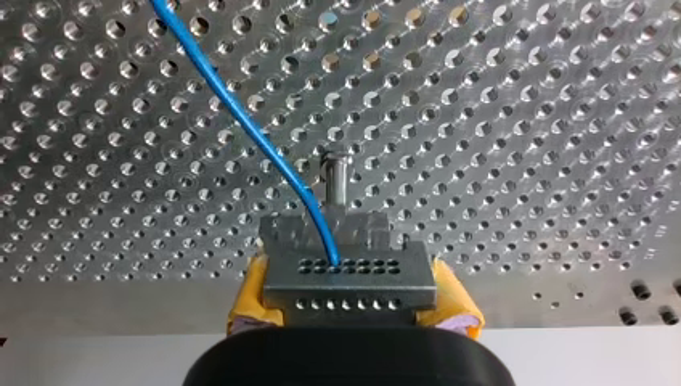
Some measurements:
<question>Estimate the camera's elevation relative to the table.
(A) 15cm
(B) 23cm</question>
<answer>(B) 23cm</answer>
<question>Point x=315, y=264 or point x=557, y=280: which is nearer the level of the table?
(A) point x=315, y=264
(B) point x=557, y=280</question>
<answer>(B) point x=557, y=280</answer>
